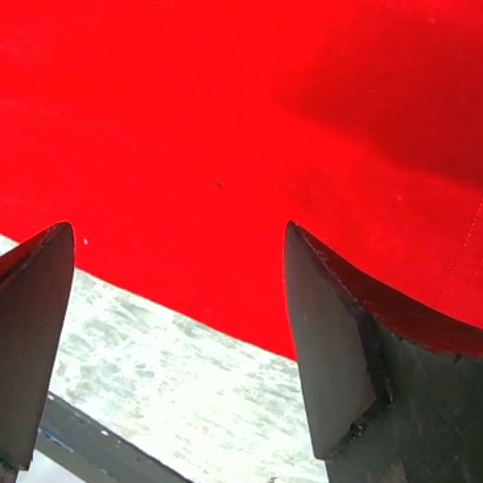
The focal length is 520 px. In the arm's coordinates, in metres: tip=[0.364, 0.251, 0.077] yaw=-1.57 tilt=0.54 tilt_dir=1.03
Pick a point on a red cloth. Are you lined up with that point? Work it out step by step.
Red cloth: at (182, 54)
Where the gripper would land: (255, 139)
Offset right in the picture: about -0.029 m
Offset up in the picture: about 0.029 m
Picture right, in the arm's axes = (cos(yaw), sin(yaw)) = (cos(-1.57), sin(-1.57)) = (0.001, -1.000)
Picture up, in the arm's axes = (-sin(yaw), cos(yaw)) = (1.000, 0.001)
Move = offset right * picture right + offset up * picture up = -0.029 * (0.001, -1.000) + 0.029 * (1.000, 0.001) = (0.029, 0.029) m
New position = tip + move = (0.364, 0.251) + (0.029, 0.029) = (0.393, 0.280) m
Distance to move = sqrt(0.029^2 + 0.029^2) = 0.041 m
Lined up (within 0.02 m)? 0.041 >= 0.02, so no
